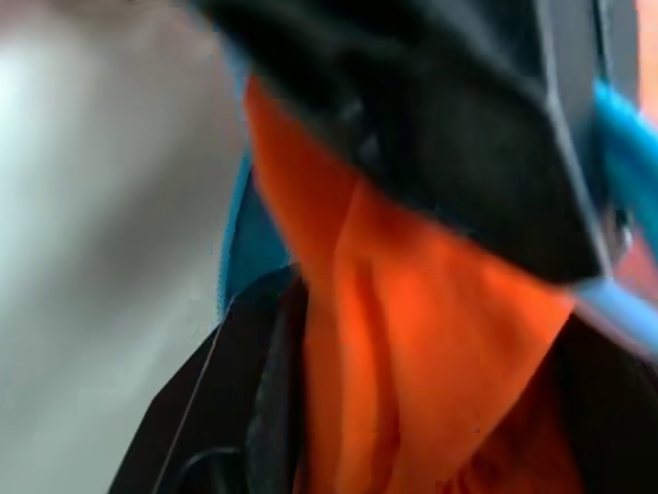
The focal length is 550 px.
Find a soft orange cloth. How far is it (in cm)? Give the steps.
Location: (419, 373)
Endpoints: (305, 332), (570, 310)
Apparent span = √((570 - 305)² + (332 - 310)²) = 266 px
Real span ≈ 3.4 cm
Distance from the camera = focal length × real span / apparent span = 550 × 3.4 / 266 = 7.0 cm
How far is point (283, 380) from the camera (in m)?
0.071
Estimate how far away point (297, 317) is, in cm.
7.8
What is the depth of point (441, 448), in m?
0.070
